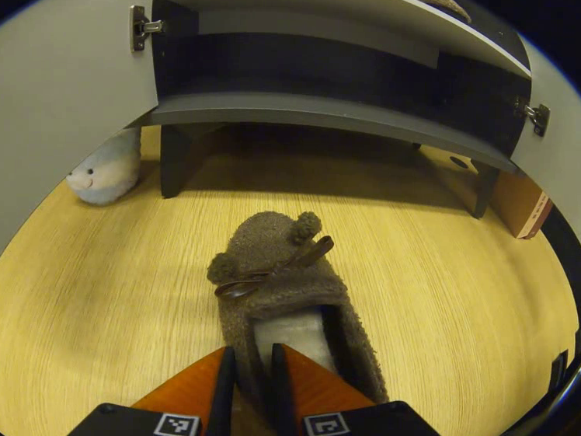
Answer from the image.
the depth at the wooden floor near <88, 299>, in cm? Approximately 15.8 cm
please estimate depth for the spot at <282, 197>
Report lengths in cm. Approximately 30.0 cm
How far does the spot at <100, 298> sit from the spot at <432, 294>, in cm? Approximately 32.7 cm
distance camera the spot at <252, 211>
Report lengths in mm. Approximately 277 mm
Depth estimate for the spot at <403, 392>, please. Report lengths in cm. Approximately 14.2 cm
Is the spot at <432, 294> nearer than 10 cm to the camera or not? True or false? False
